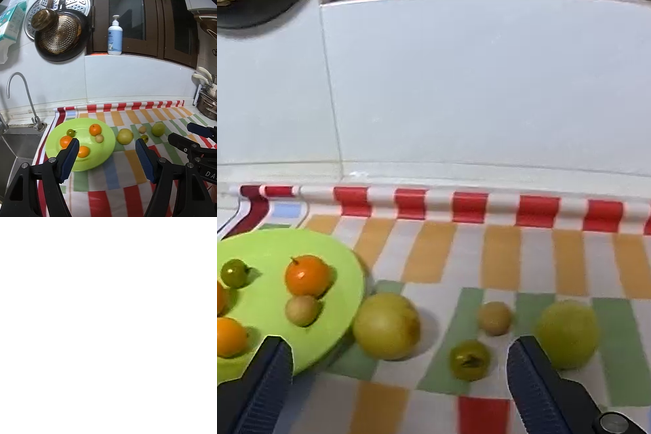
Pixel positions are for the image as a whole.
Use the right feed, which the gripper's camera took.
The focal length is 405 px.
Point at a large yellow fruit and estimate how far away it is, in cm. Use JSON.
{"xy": [386, 324], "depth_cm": 27.6}
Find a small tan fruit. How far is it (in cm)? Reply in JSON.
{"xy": [303, 310], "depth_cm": 31.9}
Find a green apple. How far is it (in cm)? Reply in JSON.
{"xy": [568, 333], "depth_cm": 25.5}
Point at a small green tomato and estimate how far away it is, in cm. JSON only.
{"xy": [235, 272], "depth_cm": 36.9}
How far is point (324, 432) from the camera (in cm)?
24.4
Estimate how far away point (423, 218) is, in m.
0.464
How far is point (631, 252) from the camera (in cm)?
37.7
